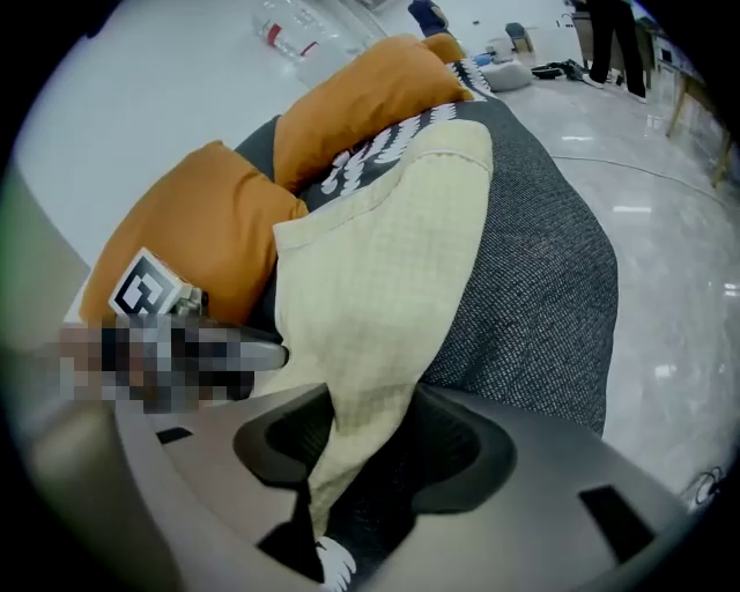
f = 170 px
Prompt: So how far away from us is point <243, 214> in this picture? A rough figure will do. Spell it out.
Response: twenty-six centimetres

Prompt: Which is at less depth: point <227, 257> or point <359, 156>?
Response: point <227, 257>

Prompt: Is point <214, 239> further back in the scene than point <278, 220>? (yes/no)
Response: no

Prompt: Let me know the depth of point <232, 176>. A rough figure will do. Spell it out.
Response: twenty-five centimetres

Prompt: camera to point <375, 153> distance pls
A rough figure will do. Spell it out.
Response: twenty-six centimetres

